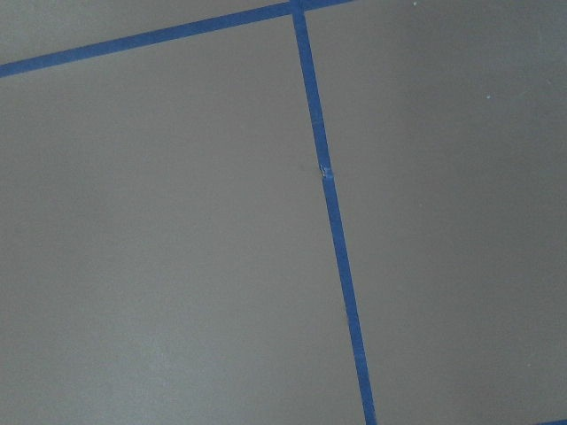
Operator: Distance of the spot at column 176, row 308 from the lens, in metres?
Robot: 0.369
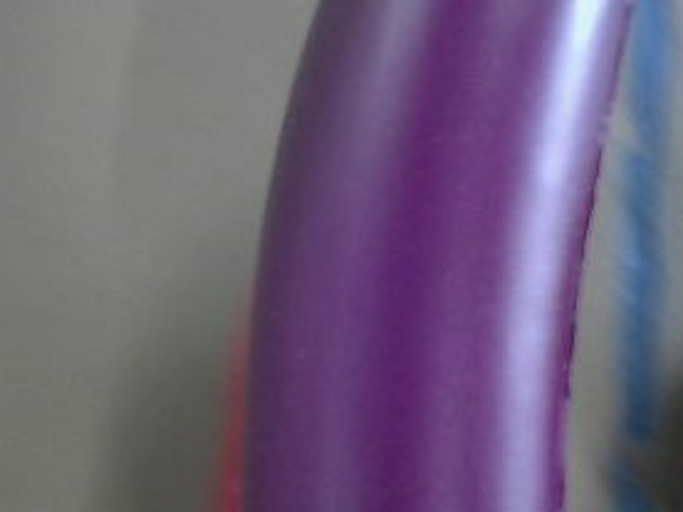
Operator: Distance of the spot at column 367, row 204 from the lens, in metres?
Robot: 0.114
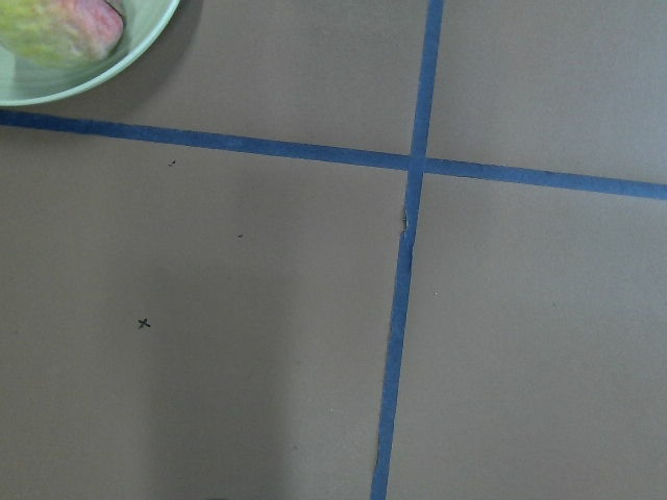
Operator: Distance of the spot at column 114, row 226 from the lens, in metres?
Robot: 0.316
